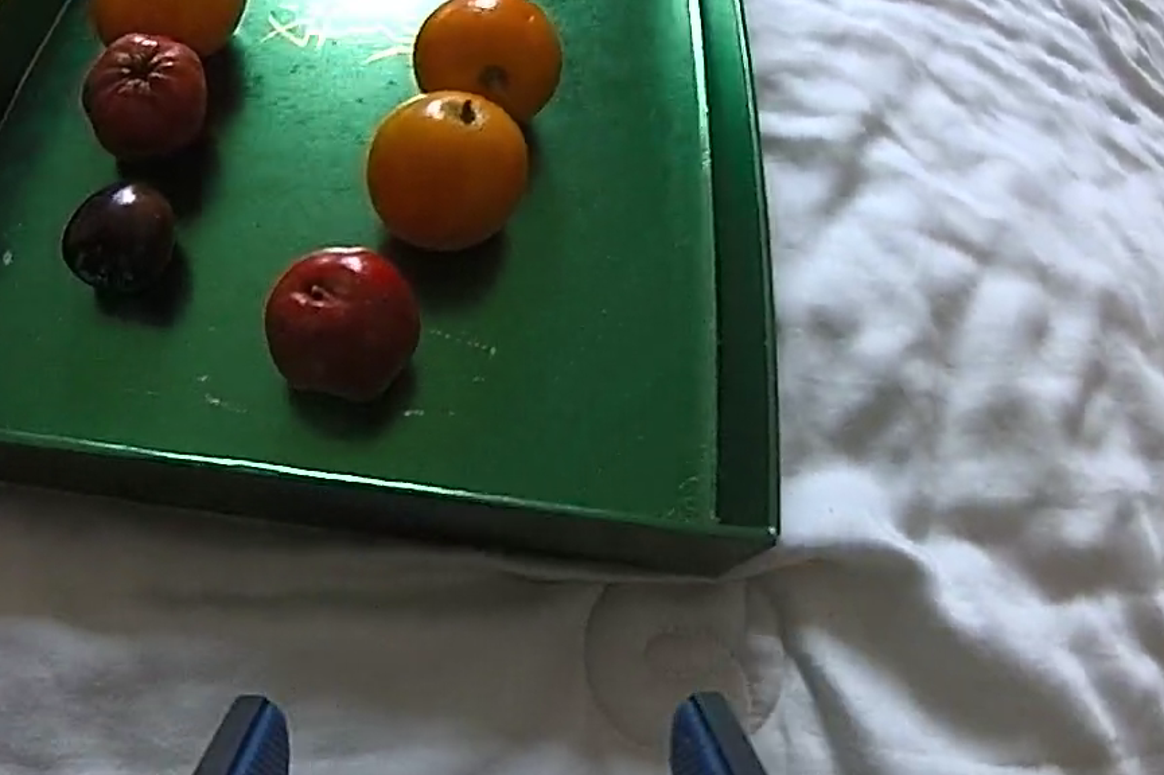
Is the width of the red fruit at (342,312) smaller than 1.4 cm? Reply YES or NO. NO
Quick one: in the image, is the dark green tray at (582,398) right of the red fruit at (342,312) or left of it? right
